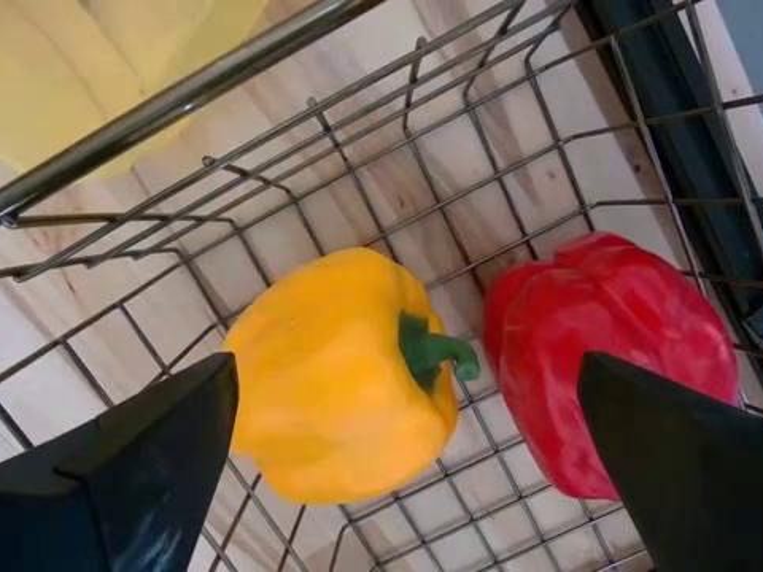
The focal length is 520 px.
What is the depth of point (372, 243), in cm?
20.9
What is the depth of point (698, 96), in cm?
18.4
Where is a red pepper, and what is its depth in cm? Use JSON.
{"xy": [600, 301], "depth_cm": 15.2}
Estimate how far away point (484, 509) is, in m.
0.242
